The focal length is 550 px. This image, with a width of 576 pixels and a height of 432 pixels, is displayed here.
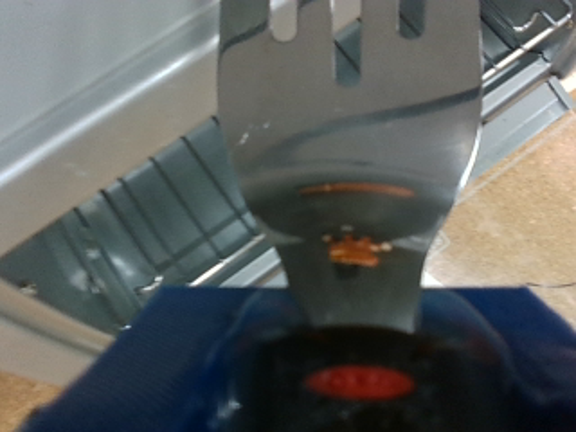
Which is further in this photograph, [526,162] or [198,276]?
[526,162]

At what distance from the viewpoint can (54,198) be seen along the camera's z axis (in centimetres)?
16.0

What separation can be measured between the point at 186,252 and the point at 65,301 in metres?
0.059

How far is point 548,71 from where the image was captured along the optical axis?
12.94 inches

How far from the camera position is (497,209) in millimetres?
388

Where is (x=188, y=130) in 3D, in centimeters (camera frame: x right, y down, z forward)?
(-3.4, -2.6, 17.0)

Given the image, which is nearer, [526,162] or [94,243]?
[94,243]

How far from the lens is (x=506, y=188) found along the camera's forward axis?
1.288 feet

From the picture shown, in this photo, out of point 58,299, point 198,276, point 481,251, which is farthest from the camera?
point 481,251

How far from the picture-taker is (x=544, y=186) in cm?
39.2

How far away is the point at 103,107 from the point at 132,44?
20 millimetres

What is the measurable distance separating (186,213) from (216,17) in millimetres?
122

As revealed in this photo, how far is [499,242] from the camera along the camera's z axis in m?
0.382

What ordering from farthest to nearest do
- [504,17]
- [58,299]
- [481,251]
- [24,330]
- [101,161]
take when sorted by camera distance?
[481,251], [504,17], [58,299], [24,330], [101,161]

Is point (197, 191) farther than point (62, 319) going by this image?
Yes

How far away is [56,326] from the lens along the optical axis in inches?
7.90

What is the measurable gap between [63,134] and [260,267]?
0.529ft

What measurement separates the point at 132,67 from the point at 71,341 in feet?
0.372

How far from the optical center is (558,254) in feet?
1.241

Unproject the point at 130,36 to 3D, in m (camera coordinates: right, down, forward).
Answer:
(-0.047, -0.050, 0.155)

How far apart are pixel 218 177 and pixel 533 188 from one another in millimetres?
241

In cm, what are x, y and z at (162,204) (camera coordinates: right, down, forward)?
(-6.4, -0.5, 26.4)

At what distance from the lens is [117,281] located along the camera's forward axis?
0.255 metres
